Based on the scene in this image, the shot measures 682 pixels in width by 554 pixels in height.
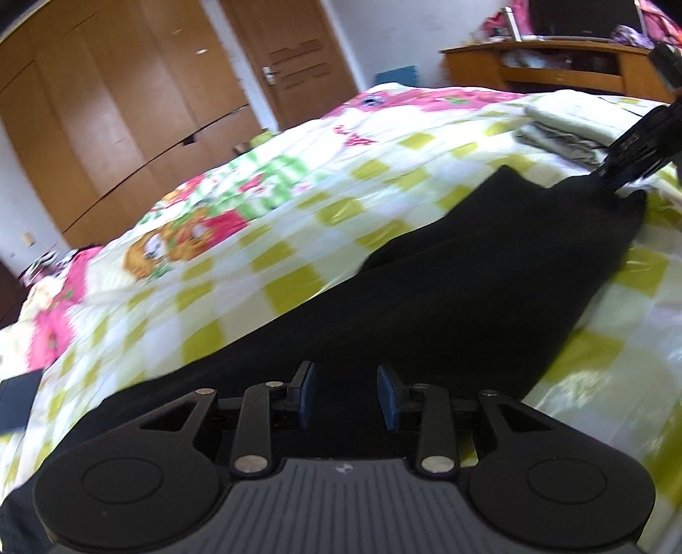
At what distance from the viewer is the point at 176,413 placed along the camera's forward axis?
8.0cm

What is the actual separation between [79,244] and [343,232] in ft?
7.569

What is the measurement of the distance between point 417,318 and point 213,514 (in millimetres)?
161

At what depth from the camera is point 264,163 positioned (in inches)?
34.44

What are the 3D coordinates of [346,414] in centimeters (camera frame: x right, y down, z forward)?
(0.1, 6.4, 16.4)

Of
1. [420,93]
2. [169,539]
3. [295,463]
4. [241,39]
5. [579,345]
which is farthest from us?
[241,39]

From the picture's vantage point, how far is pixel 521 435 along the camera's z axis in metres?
0.065

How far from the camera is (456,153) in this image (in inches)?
17.35

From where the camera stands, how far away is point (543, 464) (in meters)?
0.053

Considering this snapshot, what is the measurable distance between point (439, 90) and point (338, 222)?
911 mm

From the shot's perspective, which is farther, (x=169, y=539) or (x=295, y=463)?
(x=295, y=463)

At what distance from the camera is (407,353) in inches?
6.97

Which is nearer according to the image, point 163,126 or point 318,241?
point 318,241

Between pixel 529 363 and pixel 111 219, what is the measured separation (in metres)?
2.407

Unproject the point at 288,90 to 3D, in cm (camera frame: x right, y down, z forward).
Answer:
(-50.3, -182.2, 237.4)

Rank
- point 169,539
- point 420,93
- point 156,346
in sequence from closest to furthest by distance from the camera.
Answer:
point 169,539
point 156,346
point 420,93

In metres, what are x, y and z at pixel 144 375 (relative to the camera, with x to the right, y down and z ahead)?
(-0.220, 0.087, 0.292)

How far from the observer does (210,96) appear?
1.698 meters

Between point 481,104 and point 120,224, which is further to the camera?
point 120,224

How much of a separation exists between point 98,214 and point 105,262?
4.883 ft

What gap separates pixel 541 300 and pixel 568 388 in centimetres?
5.6

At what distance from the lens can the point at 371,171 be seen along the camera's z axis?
51.5 cm

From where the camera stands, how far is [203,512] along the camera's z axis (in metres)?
0.043
